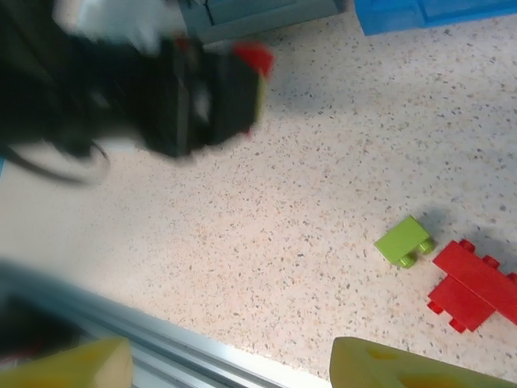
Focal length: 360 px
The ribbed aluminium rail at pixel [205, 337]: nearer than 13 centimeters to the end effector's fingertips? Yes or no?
no
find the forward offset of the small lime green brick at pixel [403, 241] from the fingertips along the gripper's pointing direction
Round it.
Roughly 14 centimeters ahead of the tips.
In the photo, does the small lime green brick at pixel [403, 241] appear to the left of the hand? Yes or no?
no
